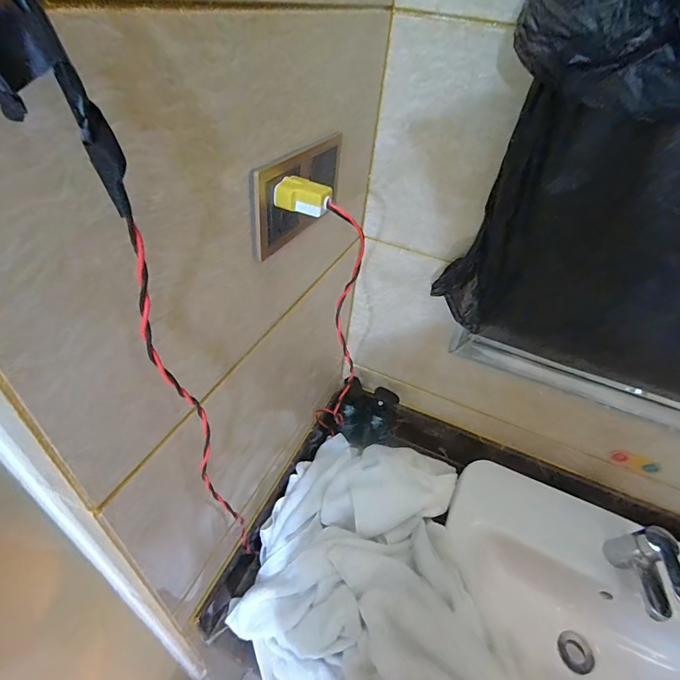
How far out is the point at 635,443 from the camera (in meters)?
0.692

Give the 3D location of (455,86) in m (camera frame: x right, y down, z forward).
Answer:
(0.144, -0.316, 0.491)

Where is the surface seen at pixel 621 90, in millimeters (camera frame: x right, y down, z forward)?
(270, -239, 378)

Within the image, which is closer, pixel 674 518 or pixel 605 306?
pixel 605 306

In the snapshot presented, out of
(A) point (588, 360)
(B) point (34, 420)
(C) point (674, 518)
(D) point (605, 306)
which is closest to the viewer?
(B) point (34, 420)

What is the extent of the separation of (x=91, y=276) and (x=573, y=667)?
91.5cm

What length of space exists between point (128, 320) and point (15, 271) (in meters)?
0.079

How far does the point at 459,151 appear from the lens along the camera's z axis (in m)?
0.535

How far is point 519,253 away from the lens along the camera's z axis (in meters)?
0.550

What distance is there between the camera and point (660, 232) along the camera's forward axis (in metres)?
0.480

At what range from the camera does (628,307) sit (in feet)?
1.826

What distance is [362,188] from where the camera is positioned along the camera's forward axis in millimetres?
619

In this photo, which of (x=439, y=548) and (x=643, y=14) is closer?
(x=643, y=14)

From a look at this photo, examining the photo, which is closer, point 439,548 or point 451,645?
point 451,645

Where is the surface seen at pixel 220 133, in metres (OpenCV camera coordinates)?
(-0.088, -0.153, 0.291)

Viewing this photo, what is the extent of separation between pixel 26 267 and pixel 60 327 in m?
0.040

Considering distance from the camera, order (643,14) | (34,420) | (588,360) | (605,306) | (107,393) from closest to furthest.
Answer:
(34,420) < (107,393) < (643,14) < (605,306) < (588,360)

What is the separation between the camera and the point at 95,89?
18.9 cm

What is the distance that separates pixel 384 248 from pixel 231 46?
17.13 inches

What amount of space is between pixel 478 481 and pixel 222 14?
78.3 cm

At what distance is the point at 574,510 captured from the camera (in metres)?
0.721

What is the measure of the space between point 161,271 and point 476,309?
0.495 m

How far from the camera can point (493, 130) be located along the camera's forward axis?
19.87 inches
